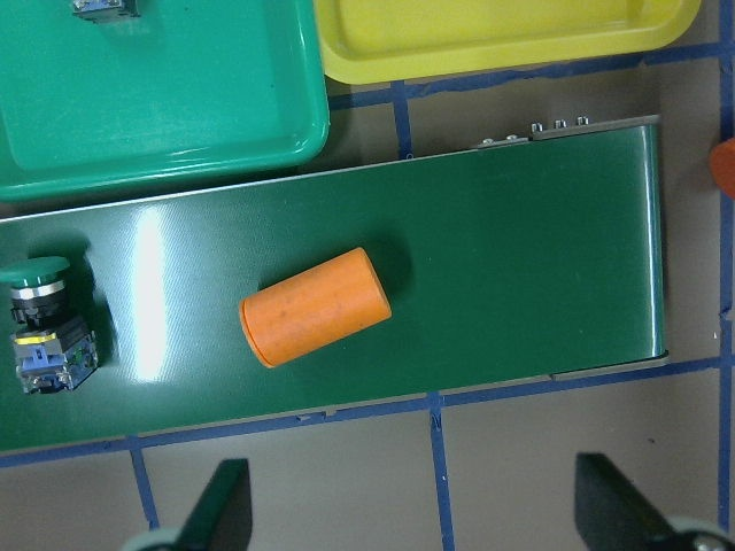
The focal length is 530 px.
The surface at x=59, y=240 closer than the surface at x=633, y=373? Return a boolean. true
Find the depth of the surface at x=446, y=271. 13.2 inches
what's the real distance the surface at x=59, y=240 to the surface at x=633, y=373 16.8 inches
